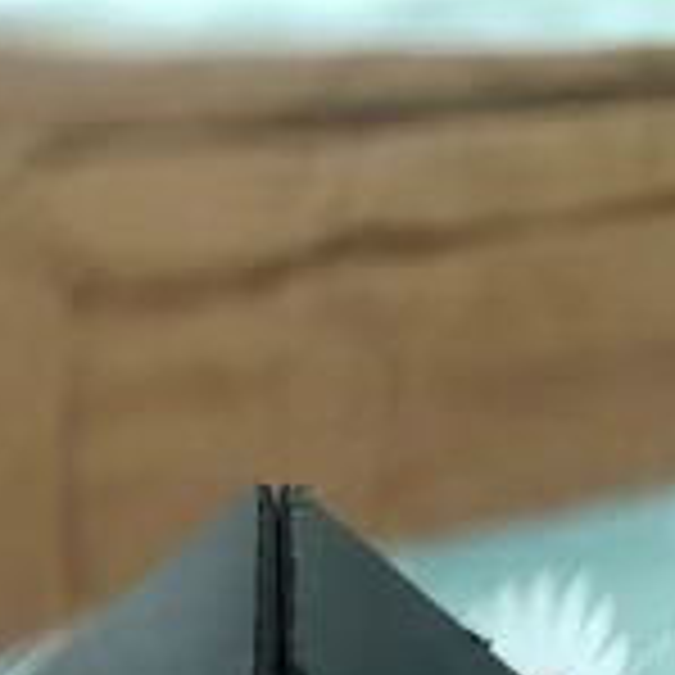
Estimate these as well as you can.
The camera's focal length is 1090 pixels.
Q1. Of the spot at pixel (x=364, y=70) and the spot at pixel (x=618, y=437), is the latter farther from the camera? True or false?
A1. True.

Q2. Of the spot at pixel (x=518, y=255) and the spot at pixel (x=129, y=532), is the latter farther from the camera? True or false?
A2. False.

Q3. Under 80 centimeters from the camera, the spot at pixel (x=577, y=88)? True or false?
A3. True.

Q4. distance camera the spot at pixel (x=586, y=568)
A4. 44.5 centimeters.

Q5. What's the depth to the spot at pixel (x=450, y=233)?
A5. 41.5 centimeters.

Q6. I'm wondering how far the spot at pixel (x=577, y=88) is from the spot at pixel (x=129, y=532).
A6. 27.8 centimeters.

